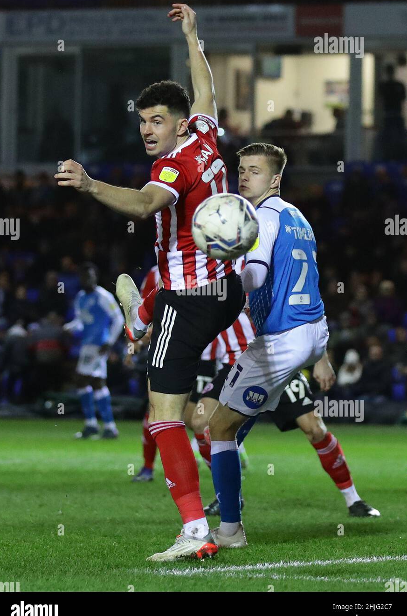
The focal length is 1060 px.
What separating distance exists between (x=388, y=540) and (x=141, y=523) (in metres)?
1.64

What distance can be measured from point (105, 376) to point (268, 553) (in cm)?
930

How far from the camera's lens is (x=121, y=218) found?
74.1ft

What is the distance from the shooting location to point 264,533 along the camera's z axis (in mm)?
6436

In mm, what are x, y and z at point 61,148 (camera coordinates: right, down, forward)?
(-3605, -4061, 26953)

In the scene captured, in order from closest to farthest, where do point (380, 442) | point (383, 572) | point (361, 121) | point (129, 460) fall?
point (383, 572)
point (129, 460)
point (380, 442)
point (361, 121)

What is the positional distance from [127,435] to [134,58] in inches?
562

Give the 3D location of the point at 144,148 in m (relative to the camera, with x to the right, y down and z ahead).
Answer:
(-1.46, -3.92, 26.10)

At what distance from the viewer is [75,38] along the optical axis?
2607cm

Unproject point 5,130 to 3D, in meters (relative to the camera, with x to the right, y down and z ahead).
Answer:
(-5.12, -4.59, 27.36)

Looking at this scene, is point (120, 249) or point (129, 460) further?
point (120, 249)

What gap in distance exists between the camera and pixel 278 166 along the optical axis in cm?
620

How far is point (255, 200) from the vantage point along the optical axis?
625 cm

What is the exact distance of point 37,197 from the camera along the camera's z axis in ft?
78.6

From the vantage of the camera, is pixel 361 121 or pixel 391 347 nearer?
pixel 391 347

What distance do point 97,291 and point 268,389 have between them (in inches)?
372

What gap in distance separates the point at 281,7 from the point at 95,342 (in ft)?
44.2

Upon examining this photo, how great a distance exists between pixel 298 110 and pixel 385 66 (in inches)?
91.8

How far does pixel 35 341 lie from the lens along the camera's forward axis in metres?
18.6

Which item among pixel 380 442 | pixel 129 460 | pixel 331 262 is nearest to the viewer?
pixel 129 460

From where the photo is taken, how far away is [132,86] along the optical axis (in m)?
26.9

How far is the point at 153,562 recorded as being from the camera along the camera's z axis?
17.1 ft
